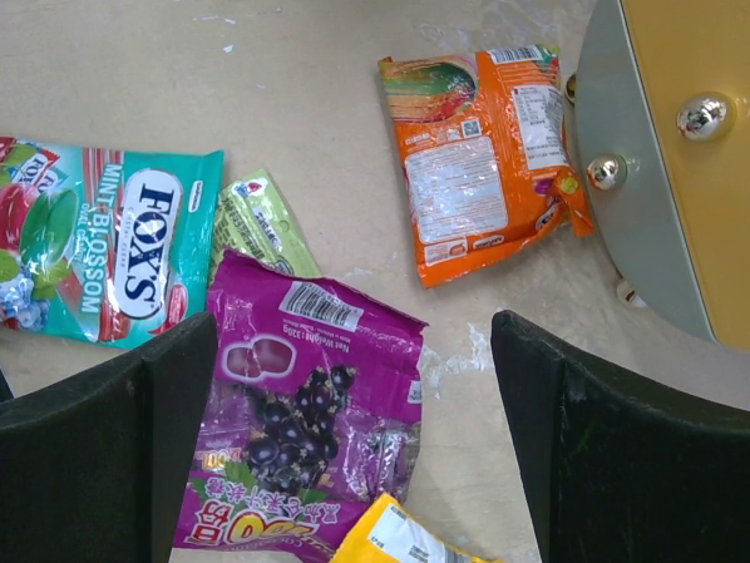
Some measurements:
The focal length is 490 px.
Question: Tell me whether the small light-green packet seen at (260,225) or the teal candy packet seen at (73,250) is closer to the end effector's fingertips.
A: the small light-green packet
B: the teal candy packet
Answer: A

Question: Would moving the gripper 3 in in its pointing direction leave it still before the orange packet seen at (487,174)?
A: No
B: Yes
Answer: B

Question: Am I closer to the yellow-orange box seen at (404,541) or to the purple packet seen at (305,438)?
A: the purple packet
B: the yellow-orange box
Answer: A

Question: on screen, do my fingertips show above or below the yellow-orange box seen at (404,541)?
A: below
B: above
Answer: B

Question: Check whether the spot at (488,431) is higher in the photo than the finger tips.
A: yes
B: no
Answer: B

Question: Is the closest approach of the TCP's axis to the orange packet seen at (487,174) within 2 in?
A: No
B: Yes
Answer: A

